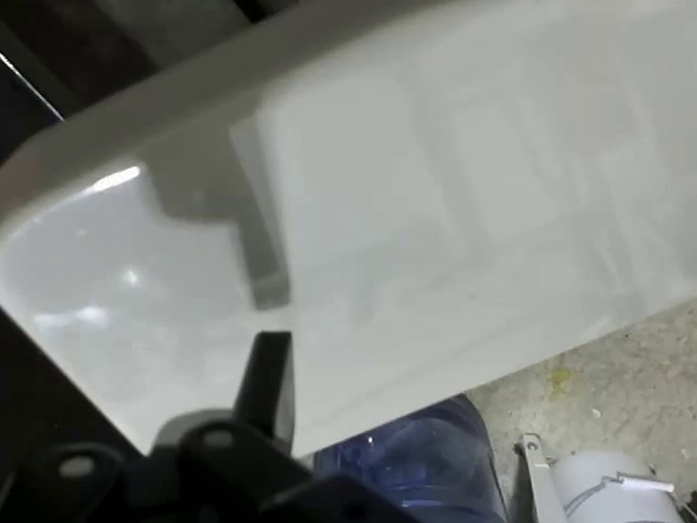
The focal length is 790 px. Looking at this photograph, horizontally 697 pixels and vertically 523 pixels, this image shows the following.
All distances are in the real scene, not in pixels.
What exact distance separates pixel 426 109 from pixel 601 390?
123.0 centimetres

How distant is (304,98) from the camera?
4.78 inches

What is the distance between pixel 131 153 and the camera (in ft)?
0.405

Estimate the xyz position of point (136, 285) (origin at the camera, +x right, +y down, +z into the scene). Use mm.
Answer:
(-39, 4, 146)

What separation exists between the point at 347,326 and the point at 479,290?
3.1 cm

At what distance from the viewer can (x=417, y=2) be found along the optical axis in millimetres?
121

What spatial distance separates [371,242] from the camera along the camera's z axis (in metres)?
0.153

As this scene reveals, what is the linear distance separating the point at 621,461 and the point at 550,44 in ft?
4.305

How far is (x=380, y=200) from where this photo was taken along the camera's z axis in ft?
0.473

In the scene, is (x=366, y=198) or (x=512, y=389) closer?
(x=366, y=198)

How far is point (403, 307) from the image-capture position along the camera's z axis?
17.4 centimetres

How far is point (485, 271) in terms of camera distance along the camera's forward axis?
0.172 m

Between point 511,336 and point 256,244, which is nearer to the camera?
point 256,244

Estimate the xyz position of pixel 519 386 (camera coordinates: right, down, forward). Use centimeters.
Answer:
(27.4, 20.0, 126.7)

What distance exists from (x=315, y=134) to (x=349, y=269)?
3.8cm

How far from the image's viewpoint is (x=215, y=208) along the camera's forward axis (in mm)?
135

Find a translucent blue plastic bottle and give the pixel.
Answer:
[423,466]

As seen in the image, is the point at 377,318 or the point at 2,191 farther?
the point at 377,318
